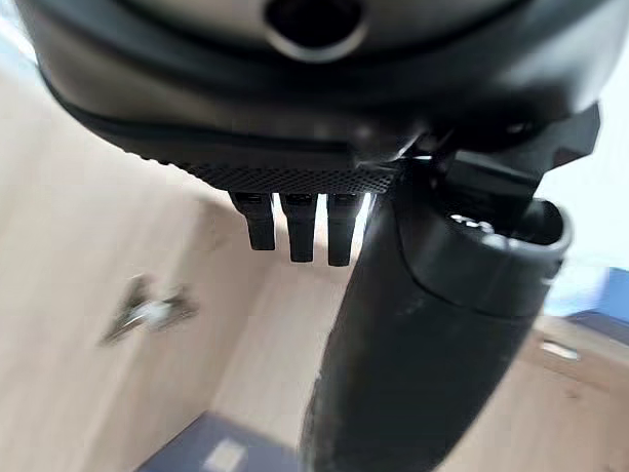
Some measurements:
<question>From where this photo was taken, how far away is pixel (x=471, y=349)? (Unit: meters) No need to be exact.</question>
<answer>0.06</answer>
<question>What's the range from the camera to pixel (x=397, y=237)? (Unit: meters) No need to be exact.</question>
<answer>0.06</answer>
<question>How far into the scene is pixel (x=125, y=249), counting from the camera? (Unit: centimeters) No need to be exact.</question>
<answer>23</answer>
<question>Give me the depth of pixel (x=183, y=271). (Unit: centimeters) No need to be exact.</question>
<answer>29</answer>
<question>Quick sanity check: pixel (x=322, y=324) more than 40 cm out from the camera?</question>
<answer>yes</answer>
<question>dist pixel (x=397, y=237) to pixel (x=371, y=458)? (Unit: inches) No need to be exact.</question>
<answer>2</answer>
